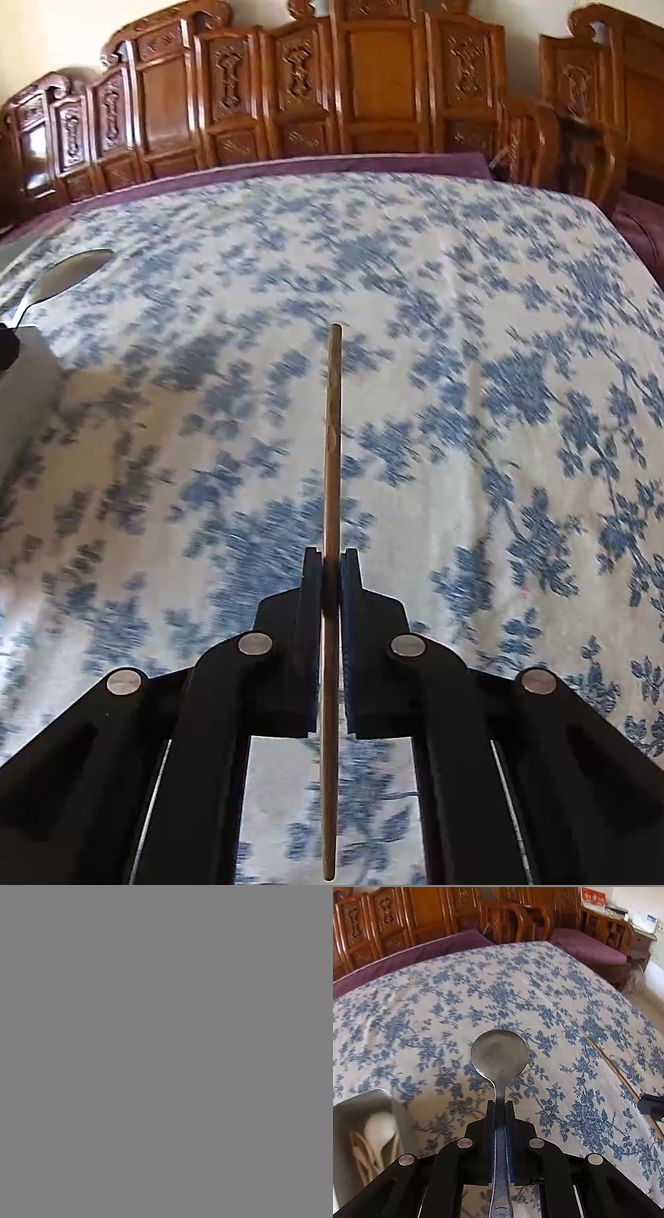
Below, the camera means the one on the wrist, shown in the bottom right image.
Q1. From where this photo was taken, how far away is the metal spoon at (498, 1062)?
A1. The depth is 14.5 centimetres.

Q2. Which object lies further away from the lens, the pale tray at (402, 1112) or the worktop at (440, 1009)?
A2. The worktop is further away.

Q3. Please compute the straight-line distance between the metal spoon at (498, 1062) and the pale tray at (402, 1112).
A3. Straight line: 15.8 centimetres.

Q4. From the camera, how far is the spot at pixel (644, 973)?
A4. Approximately 125.1 centimetres.

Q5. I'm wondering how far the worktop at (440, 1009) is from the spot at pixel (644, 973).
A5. About 183.2 centimetres, straight-line.

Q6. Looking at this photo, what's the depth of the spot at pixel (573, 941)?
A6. 89.5 centimetres.

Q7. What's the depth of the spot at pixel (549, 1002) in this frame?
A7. 38.3 centimetres, roughly.

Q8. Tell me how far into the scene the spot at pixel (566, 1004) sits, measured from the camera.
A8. That's 38.1 centimetres.

